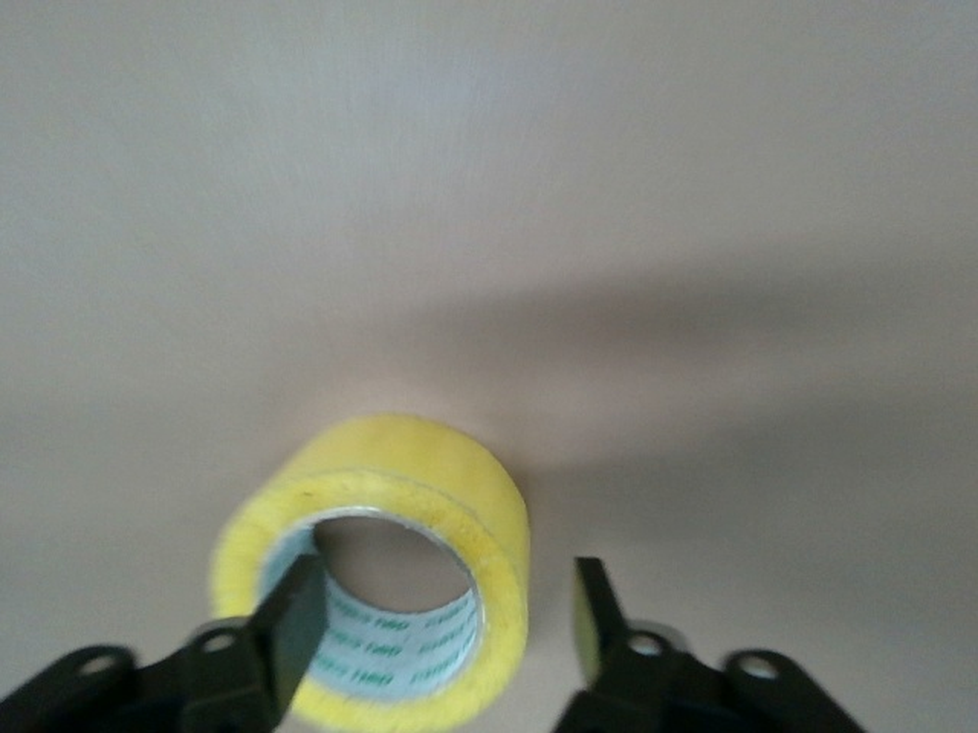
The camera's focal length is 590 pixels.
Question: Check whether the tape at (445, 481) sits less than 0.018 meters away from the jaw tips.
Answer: No.

